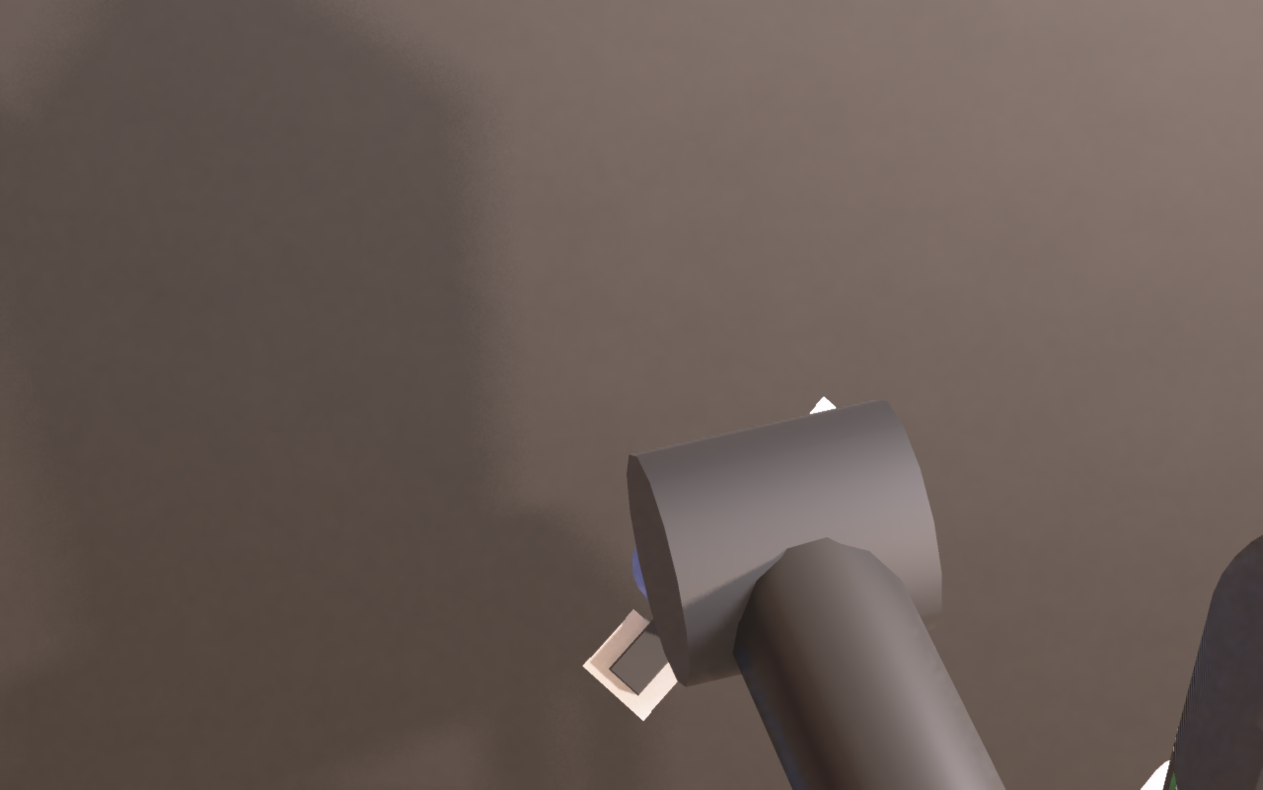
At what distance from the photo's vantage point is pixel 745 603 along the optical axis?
74.9cm

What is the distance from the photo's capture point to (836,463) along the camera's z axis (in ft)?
2.481

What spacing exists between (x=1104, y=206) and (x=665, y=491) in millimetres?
708

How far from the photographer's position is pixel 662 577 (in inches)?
30.20

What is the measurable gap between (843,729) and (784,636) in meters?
0.031

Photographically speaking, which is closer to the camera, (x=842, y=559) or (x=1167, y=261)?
(x=842, y=559)

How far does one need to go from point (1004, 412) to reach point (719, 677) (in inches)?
31.59

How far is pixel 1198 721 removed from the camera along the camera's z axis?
0.931 m

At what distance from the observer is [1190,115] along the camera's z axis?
1.366 meters

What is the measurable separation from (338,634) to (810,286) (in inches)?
16.58

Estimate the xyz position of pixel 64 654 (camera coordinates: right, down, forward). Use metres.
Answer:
(-0.328, 0.150, 1.800)

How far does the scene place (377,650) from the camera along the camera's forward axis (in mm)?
1774

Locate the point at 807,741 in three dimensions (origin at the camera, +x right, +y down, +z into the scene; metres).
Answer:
(0.041, 0.080, 0.722)

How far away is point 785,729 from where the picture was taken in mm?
729

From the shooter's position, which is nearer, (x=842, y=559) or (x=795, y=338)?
(x=842, y=559)

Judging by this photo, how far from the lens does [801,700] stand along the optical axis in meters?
0.726

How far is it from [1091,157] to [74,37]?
455mm

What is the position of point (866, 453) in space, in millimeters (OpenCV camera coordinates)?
(57, 14, 758)

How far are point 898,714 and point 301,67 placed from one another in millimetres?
730

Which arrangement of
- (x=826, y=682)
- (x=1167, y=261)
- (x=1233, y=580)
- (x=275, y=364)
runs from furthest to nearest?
(x=275, y=364), (x=1167, y=261), (x=1233, y=580), (x=826, y=682)

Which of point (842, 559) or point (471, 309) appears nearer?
point (842, 559)

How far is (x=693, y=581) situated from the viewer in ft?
2.443

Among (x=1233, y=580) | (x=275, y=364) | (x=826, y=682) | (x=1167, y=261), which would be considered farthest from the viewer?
(x=275, y=364)
